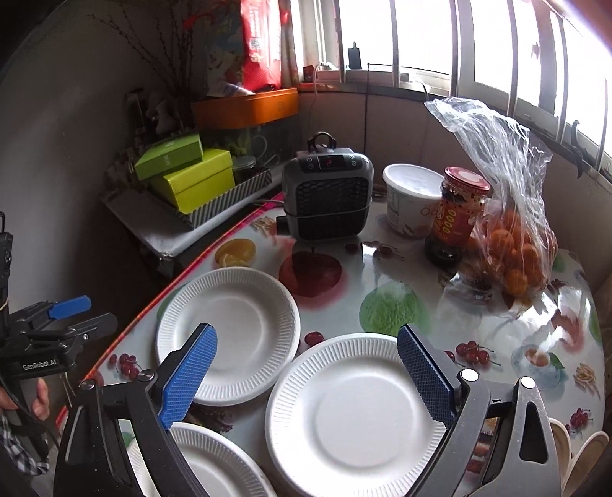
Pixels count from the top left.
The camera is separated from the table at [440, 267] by 0.304 m.
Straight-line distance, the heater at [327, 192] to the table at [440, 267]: 0.195 m.
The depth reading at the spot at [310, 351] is 0.215 m.
